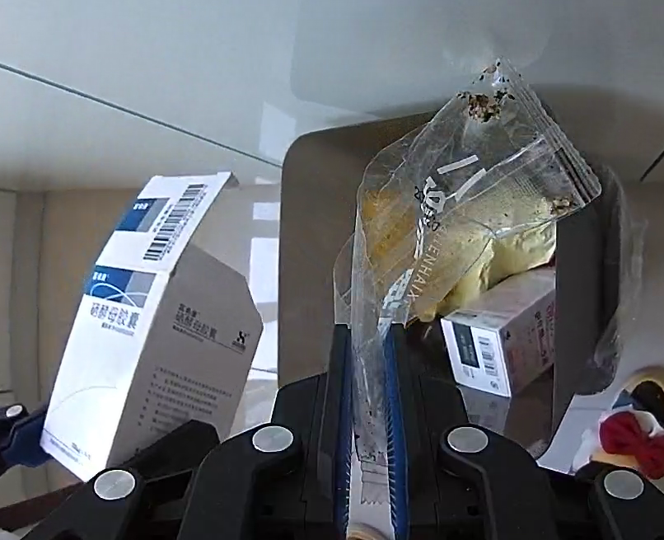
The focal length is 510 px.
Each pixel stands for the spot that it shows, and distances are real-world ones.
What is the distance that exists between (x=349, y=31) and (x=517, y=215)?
0.12 meters

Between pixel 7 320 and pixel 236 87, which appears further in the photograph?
pixel 7 320

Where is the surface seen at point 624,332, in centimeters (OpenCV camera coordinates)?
(23.6, 5.6, 36.2)

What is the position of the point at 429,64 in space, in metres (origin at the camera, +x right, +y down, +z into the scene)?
(0.047, -0.099, 0.229)

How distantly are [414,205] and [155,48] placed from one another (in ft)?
0.56

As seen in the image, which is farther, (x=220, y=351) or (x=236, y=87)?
(x=236, y=87)

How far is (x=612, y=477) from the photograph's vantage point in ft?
0.21

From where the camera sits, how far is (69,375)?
0.499 ft

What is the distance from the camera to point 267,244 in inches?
29.88

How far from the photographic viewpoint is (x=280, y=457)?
0.251 ft

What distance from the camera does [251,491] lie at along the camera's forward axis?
0.225ft

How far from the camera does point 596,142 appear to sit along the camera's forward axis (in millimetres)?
334

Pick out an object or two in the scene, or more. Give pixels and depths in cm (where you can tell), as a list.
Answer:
- clear plastic bag (462, 188)
- small carton (499, 336): 32.0 cm

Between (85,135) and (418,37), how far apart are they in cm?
34.3

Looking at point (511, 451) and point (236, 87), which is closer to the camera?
point (511, 451)

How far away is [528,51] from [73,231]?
3.321ft

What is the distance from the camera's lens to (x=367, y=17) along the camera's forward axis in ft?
0.61

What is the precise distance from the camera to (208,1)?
6.90 inches
